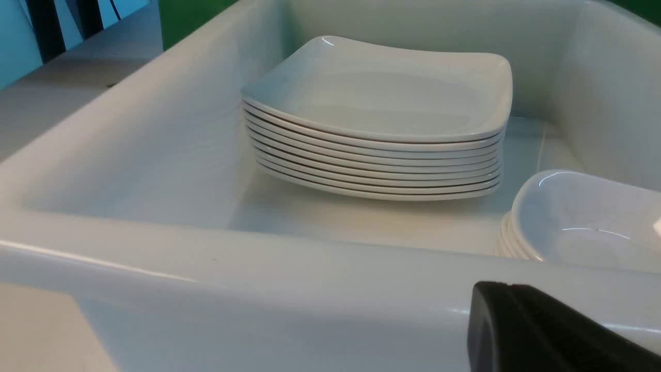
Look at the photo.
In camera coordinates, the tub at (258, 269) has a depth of 15cm.
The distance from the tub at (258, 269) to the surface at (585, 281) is 10cm.
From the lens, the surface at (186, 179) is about 33cm away.
